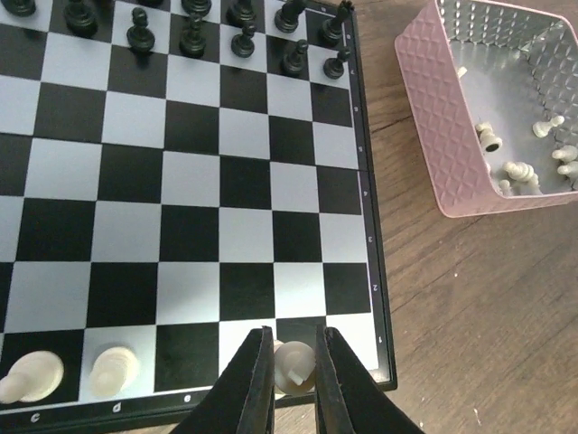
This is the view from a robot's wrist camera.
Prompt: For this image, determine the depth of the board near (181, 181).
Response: 19.9 cm or so.

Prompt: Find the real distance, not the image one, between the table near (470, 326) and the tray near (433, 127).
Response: About 15.6 cm.

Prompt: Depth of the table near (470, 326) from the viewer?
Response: Maybe 26.6 cm.

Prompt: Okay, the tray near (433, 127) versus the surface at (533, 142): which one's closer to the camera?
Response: The tray near (433, 127) is the nearer one.

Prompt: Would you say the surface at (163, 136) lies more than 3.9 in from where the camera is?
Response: Yes

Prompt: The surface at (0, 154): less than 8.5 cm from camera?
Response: No

